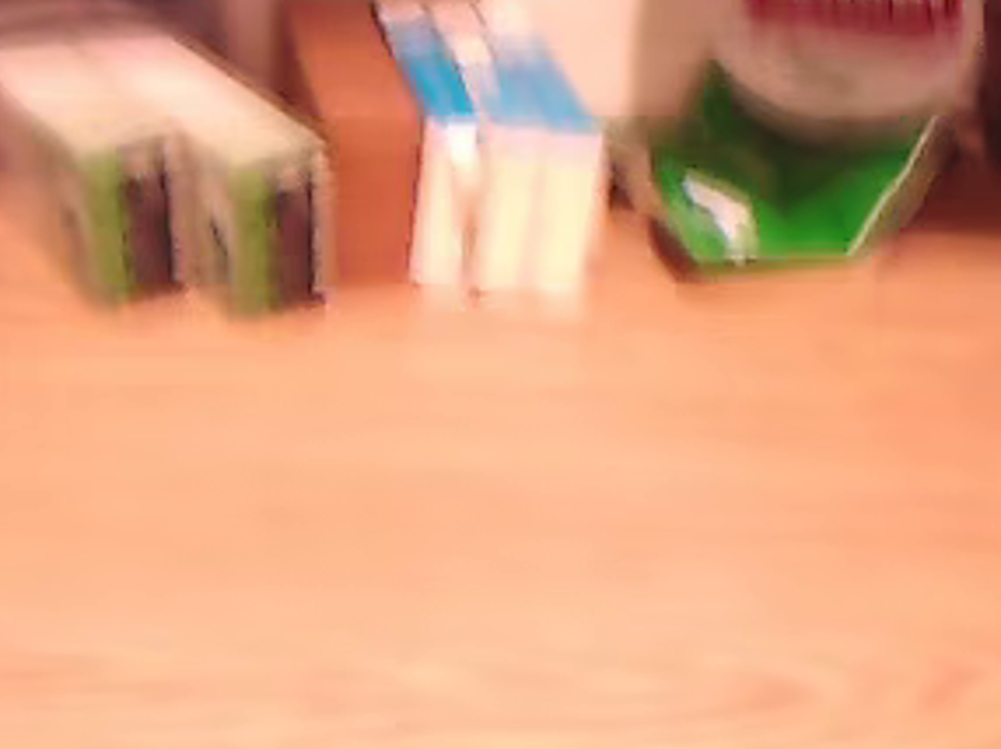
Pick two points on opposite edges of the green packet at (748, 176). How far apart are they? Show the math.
Actual span ~ 9.4 cm
Edge pixels: (636, 149), (904, 214)
Span in the image = sqrt((904 - 636)**2 + (214 - 149)**2) = 276 px
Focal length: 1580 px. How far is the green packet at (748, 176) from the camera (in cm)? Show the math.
Depth = focal length * actual span / span in the image = 1580 * 9.4 / 276 = 53.8 cm
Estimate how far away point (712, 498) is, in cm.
40.1
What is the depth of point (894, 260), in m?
0.523
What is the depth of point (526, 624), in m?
0.356
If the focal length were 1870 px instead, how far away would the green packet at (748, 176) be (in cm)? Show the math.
Depth = focal length * actual span / span in the image = 1870 * 9.4 / 276 = 63.7 cm
